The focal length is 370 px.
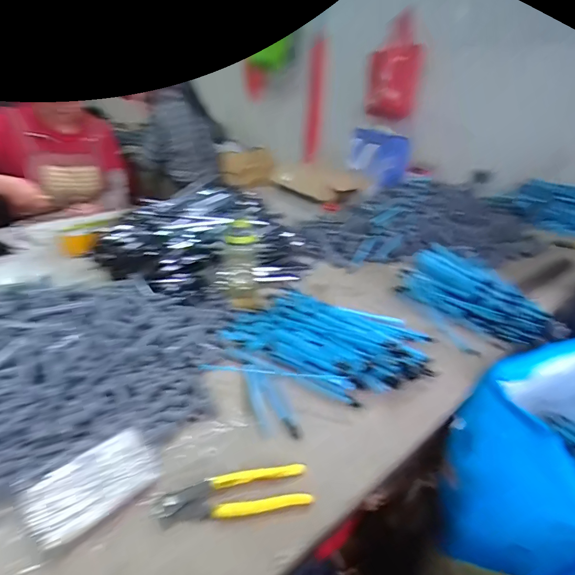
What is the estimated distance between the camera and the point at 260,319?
27.73 inches

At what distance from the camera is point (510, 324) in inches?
27.07

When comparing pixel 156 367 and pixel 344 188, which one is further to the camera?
pixel 344 188

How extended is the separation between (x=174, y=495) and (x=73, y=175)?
1258 millimetres

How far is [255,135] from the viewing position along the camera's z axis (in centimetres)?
229.1

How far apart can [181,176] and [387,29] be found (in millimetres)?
1099

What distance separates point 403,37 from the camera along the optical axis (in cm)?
149.3

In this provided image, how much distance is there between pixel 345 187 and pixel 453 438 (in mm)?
933

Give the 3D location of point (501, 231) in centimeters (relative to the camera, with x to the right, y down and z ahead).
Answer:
(63.2, -16.4, 110.3)

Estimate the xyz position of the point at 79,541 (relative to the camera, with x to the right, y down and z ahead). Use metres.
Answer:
(-0.216, 0.264, 0.387)

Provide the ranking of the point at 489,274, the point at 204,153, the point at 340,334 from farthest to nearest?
the point at 204,153
the point at 489,274
the point at 340,334

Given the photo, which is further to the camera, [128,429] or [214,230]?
[214,230]

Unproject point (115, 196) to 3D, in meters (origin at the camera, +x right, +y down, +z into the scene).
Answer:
(-0.651, -0.342, 1.413)

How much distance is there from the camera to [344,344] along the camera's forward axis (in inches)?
24.44

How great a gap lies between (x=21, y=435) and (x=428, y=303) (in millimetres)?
710

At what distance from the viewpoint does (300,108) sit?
2024 millimetres

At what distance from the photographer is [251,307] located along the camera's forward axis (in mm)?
737

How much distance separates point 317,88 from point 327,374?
175.8 centimetres

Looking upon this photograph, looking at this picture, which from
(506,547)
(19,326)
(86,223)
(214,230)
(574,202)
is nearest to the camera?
(506,547)

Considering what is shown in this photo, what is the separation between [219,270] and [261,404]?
1.172 feet

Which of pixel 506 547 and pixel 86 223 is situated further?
pixel 86 223

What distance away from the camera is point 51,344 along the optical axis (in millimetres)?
521

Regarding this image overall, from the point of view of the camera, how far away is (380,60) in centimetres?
161.7
